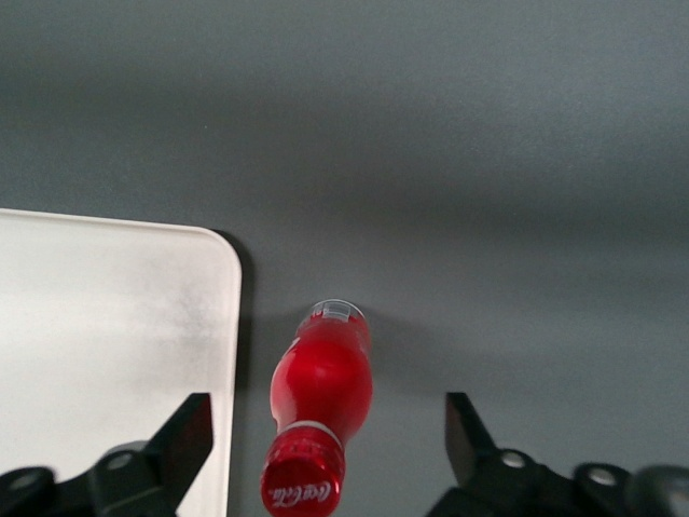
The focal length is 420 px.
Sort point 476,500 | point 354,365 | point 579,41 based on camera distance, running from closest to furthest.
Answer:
point 476,500, point 354,365, point 579,41

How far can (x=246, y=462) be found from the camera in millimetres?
323

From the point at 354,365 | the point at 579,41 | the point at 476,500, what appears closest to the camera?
the point at 476,500

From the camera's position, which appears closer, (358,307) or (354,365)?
(354,365)

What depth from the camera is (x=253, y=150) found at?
0.987 ft

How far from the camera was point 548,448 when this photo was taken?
1.055 feet

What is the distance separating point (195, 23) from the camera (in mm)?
293

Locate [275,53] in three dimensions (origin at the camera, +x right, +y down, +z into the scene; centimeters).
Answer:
(-4.9, -14.6, 29.5)

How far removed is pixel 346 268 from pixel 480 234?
4.02 inches

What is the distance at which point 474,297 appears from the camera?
0.311 metres

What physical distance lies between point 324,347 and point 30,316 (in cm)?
25.5

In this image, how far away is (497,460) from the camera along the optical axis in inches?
3.75

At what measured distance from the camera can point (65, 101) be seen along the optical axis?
298 mm

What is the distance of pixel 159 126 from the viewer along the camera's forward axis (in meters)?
0.299

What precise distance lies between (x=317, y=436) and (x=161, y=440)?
1.95 inches

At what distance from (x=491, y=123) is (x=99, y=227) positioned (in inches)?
11.65

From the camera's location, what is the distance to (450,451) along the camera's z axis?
0.433ft

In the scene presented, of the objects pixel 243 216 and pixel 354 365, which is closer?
pixel 354 365

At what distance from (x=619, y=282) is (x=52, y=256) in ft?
1.394

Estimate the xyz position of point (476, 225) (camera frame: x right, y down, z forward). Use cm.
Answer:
(9.7, -2.5, 30.6)

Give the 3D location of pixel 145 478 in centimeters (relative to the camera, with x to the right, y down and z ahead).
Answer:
(-4.4, 4.9, 9.1)

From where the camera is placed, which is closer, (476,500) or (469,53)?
(476,500)

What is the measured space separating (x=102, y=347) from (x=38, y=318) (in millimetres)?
52
